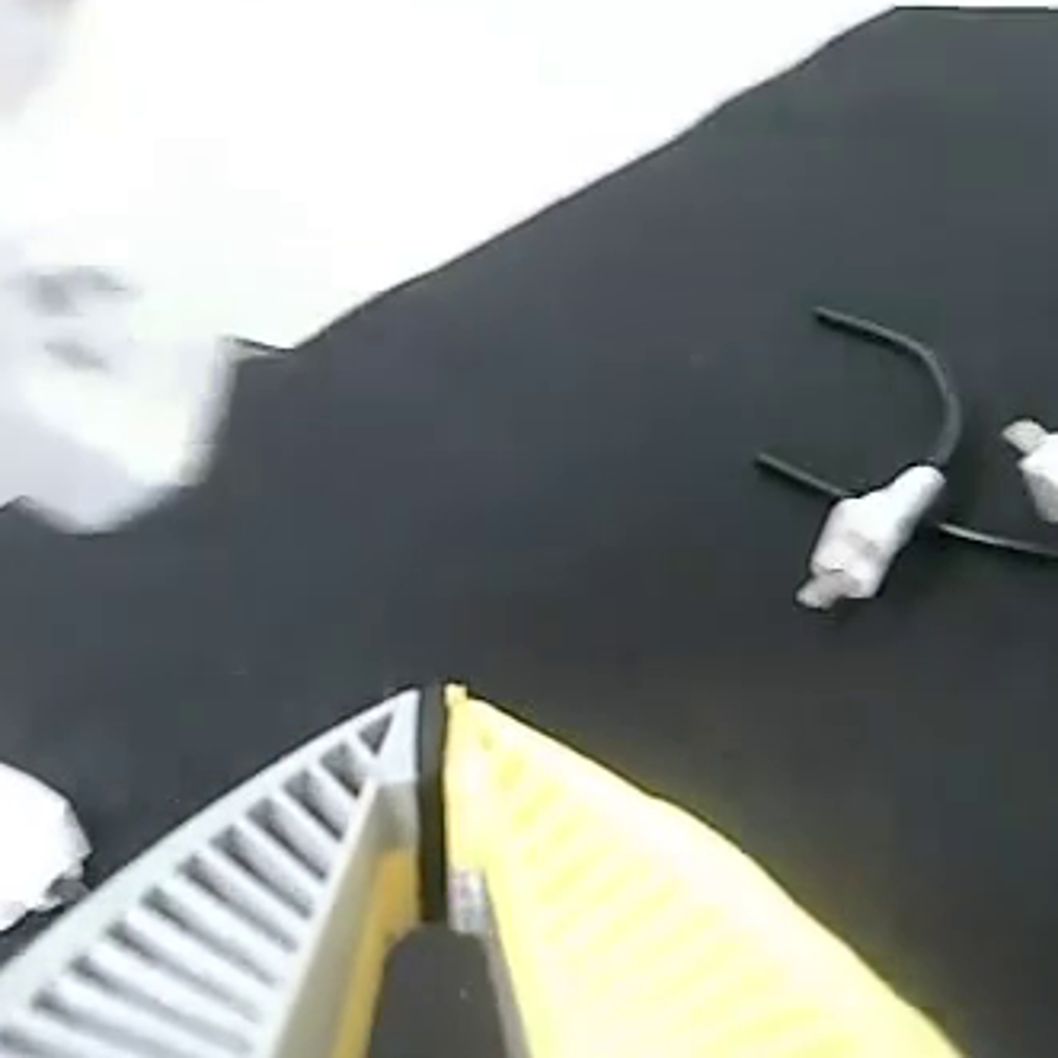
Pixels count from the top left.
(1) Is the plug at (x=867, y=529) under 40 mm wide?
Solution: yes
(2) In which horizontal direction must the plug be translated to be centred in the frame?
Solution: left
